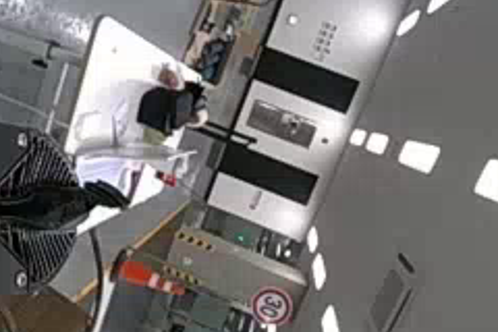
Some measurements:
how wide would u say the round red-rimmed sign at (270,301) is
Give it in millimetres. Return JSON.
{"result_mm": 458}
